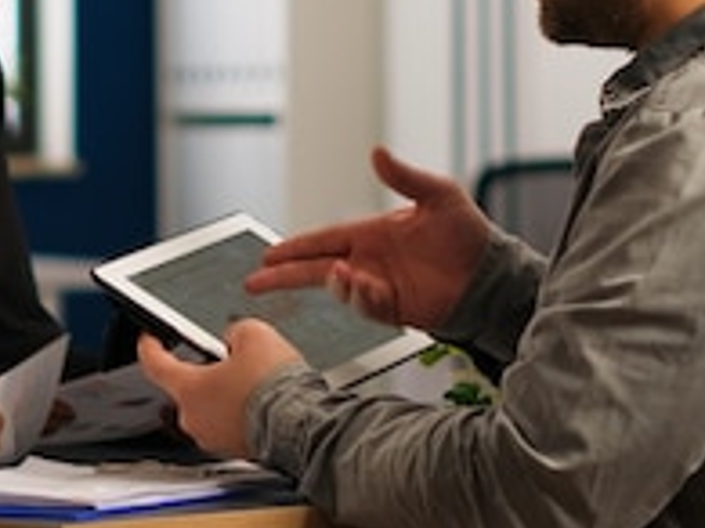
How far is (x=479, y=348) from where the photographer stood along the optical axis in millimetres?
2482

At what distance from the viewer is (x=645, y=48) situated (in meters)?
2.13

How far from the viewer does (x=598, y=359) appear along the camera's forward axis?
6.41 ft

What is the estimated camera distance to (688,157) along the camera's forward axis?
6.44ft

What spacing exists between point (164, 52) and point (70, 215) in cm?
46

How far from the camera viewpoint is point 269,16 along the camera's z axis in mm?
6549

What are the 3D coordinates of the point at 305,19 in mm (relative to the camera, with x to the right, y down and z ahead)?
(-95, -497, 6482)

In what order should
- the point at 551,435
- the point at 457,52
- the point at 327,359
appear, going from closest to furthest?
the point at 551,435 < the point at 327,359 < the point at 457,52

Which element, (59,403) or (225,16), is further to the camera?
(225,16)

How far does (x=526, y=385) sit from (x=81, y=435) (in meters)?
0.58

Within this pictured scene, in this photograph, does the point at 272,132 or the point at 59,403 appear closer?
the point at 59,403

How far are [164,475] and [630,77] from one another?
44 cm

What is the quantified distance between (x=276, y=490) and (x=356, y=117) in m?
4.39

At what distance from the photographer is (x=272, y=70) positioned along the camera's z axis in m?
6.55

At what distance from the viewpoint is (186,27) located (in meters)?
6.92

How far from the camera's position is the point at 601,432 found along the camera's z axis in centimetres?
195

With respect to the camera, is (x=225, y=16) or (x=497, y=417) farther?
(x=225, y=16)

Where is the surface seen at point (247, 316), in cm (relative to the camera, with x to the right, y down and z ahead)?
(-8, 4, 246)

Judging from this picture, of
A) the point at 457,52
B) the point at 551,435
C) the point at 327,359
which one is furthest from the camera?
the point at 457,52

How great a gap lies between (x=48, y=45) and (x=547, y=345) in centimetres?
538

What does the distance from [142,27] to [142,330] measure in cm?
474

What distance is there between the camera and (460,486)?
2.00m

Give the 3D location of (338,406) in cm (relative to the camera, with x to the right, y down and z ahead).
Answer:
(-1, 10, 216)
